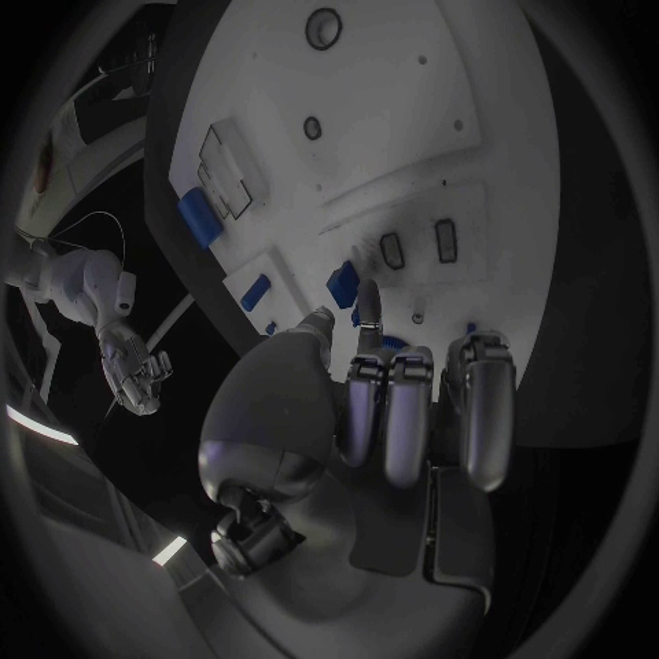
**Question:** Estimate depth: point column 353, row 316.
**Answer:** 17.6 cm

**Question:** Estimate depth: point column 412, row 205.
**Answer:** 9.5 cm

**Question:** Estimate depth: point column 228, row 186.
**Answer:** 13.5 cm

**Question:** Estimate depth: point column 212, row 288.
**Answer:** 37.3 cm

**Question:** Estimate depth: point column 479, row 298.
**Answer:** 11.3 cm

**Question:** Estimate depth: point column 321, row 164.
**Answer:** 10.3 cm

